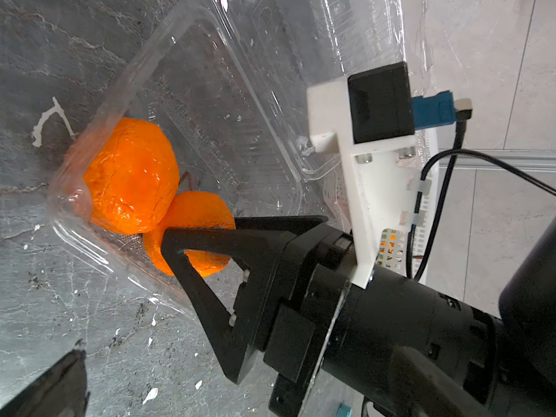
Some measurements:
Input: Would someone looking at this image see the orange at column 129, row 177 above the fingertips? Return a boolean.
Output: True
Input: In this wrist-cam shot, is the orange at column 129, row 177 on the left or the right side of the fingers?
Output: left
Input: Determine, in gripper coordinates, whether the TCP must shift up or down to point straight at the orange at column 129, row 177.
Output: up
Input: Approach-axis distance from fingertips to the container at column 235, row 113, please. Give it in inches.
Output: 8.4
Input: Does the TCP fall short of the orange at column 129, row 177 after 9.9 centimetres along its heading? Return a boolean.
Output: False
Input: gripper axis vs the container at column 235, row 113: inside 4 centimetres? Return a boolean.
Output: True
